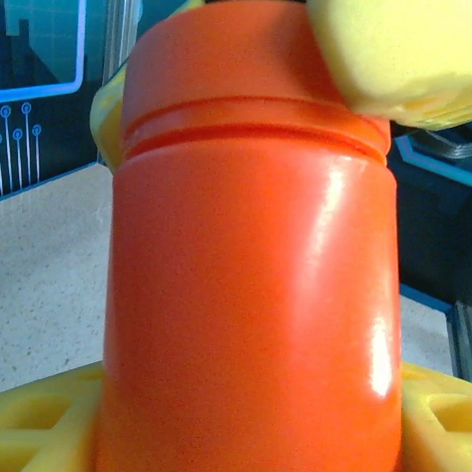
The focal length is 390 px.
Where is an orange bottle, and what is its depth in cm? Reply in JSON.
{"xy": [251, 352], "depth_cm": 4.9}
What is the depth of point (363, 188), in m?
0.06
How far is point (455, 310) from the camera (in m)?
0.66
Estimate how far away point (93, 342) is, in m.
0.42
